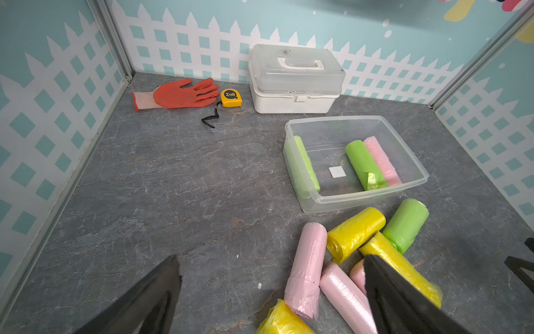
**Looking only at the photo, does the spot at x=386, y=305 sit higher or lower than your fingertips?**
Lower.

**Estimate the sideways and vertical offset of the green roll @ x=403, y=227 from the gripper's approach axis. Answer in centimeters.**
27.7 to the right; 20.0 down

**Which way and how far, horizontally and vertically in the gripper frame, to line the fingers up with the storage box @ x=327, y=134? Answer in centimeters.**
15.4 to the right; 7.4 down

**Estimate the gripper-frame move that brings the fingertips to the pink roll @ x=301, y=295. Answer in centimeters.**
4.8 to the right; 20.6 down; 10.3 forward

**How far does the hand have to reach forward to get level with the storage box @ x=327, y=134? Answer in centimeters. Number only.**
41.4

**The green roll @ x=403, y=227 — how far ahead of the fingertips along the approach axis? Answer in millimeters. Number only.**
224

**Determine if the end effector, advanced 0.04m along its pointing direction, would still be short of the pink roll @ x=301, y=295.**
Yes.

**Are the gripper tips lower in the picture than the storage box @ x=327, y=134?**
Yes.

